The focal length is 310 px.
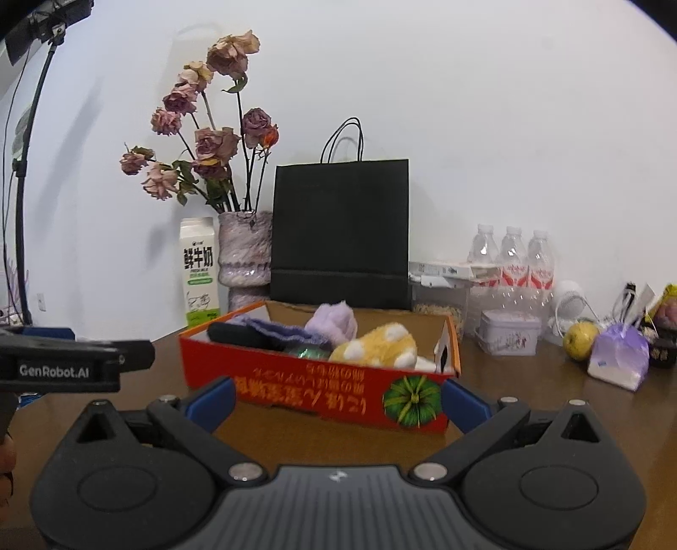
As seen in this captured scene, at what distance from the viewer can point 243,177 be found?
25.86 inches

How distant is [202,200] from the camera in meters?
0.70

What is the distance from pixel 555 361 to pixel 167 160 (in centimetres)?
101.2

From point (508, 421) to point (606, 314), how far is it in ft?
2.39

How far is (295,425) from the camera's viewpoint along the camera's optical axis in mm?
305

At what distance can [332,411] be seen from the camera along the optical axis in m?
0.31

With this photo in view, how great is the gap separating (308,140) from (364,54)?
252 millimetres

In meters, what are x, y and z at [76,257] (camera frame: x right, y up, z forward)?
(-0.993, 0.184, 0.868)

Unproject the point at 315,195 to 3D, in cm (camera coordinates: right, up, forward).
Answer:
(-4.3, 19.6, 53.6)

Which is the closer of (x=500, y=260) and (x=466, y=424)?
(x=466, y=424)

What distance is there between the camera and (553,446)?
0.182 feet

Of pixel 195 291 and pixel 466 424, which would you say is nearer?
pixel 466 424

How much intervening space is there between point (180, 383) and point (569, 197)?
794mm

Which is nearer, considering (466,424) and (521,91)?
(466,424)

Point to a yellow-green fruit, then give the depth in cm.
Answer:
(580, 334), 41.5 cm

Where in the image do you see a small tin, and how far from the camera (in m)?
(510, 336), 0.479 m

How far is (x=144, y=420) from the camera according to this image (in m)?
0.07

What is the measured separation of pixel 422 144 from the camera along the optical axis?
0.57 m

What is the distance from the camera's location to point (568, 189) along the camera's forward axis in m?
0.51

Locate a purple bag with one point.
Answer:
(620, 355)
